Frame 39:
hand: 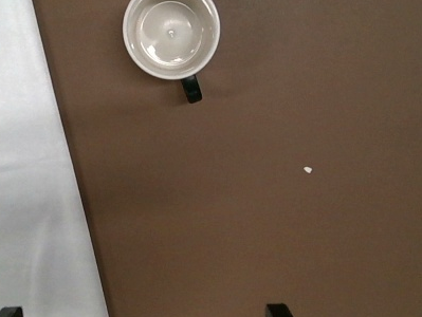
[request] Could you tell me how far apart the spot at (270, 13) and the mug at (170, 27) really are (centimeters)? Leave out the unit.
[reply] 11.6
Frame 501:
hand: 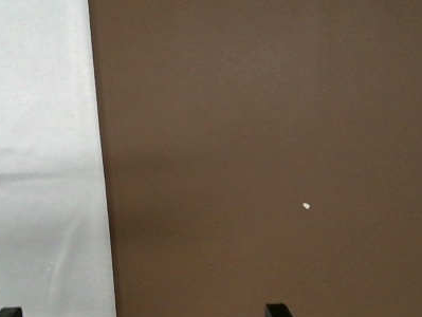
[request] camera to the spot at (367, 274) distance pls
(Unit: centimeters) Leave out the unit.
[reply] 63.0
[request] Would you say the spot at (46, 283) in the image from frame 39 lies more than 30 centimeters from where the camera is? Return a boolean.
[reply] true
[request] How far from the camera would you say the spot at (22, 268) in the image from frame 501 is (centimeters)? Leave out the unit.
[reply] 60.4
